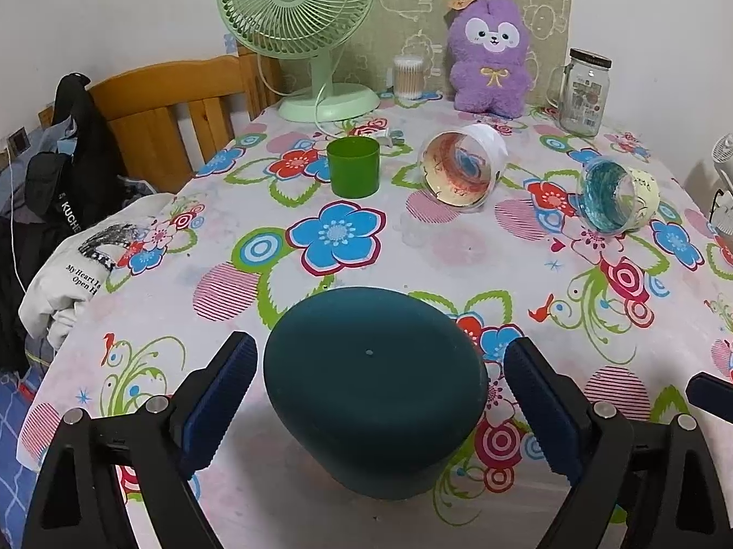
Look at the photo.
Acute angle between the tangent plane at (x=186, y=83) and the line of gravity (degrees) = 2
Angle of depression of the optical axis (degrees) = 47
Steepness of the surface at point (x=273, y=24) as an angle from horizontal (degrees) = 78
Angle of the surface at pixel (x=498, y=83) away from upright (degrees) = 15
